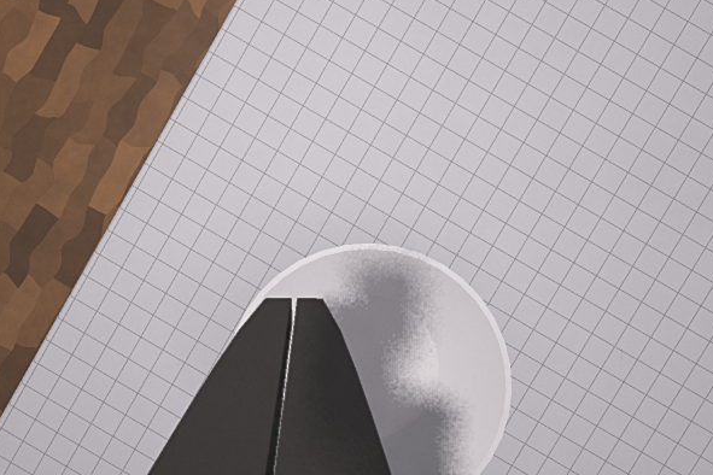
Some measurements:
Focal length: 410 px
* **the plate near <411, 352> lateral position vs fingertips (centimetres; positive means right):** 5.4
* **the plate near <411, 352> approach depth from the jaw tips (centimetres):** 8.9
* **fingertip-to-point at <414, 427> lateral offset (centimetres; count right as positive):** 5.6
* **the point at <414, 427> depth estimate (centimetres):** 23.3
